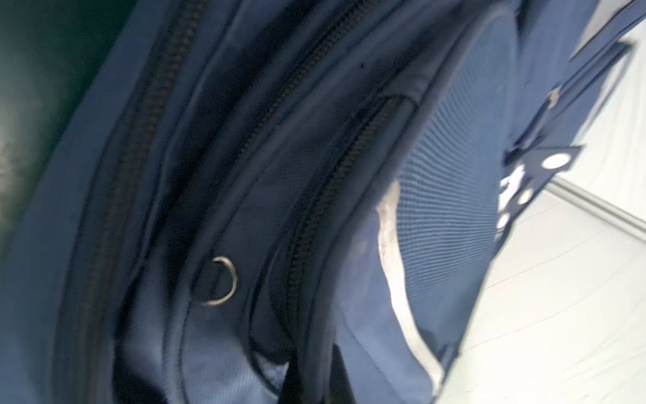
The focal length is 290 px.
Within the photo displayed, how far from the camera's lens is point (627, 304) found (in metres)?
0.609

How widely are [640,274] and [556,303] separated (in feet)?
0.513

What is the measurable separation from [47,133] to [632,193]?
0.850m

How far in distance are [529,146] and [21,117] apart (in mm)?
269

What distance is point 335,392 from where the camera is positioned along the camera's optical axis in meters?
0.072

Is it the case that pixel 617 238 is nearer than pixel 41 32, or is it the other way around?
pixel 41 32

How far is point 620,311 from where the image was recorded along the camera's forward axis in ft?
2.000

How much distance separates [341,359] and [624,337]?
81.0cm

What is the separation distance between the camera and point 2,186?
0.087m

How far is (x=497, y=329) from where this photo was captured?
2.228 feet

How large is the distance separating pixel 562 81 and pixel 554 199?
685mm

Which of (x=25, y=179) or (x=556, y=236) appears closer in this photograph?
(x=25, y=179)

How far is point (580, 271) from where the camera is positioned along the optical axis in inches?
25.85

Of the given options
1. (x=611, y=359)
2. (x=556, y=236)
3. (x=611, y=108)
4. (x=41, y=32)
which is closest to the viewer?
(x=41, y=32)

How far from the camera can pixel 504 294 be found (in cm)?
69.6

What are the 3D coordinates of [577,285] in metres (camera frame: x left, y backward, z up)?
(-0.552, -0.650, -0.170)

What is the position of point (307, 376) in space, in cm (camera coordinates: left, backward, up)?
(0.4, -7.4, -4.2)

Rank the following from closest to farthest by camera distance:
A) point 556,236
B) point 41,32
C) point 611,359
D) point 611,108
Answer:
point 41,32 < point 611,108 < point 611,359 < point 556,236

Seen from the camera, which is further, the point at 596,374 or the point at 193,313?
the point at 596,374

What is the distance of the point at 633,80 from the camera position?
0.423 m

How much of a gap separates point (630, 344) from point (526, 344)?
0.555 ft

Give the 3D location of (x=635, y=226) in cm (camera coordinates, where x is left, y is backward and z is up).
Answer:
(-65.3, -63.3, -4.8)

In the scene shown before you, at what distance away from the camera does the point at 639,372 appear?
0.570 metres
